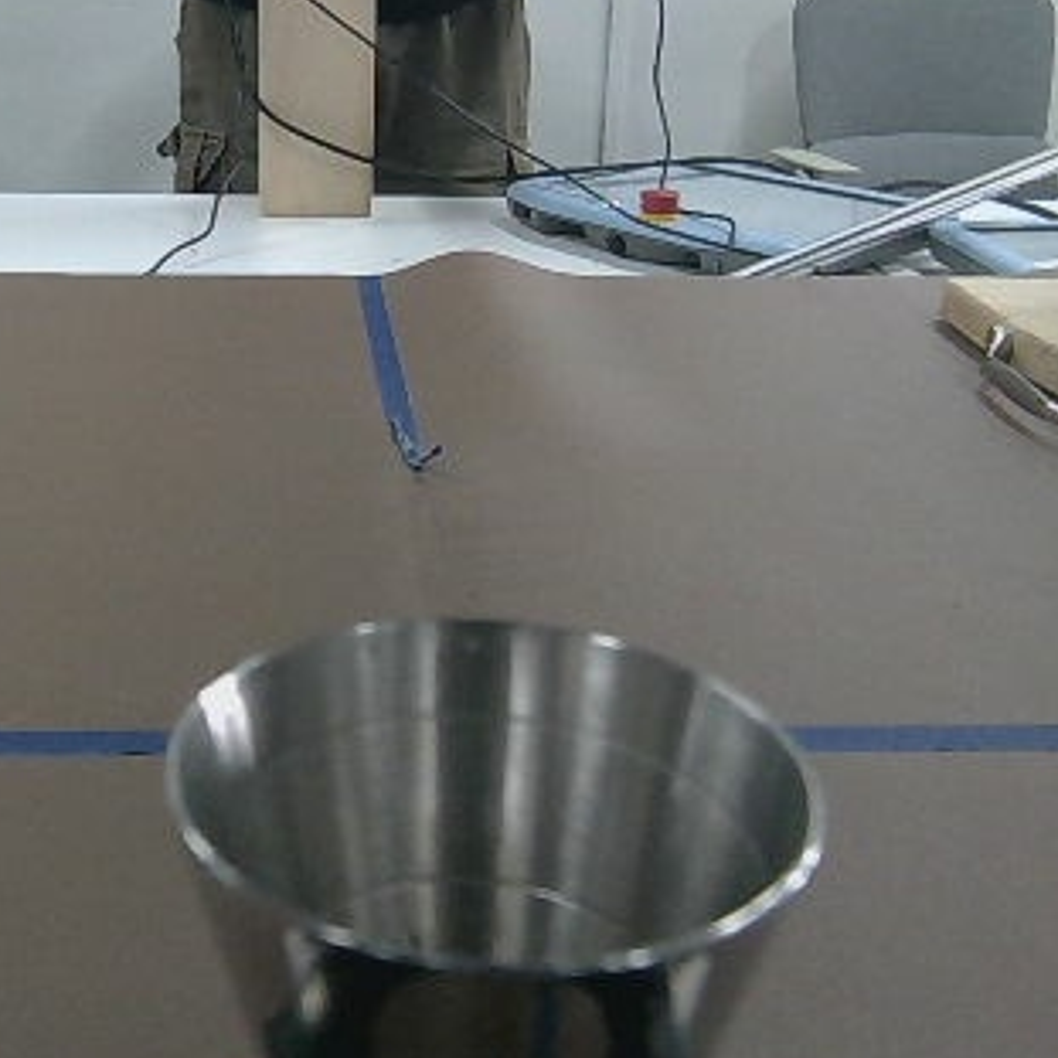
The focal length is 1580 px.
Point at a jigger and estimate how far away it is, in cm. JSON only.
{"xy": [498, 852], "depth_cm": 14.1}
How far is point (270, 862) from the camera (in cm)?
13.4
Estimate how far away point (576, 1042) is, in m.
0.102
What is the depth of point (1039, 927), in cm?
28.6
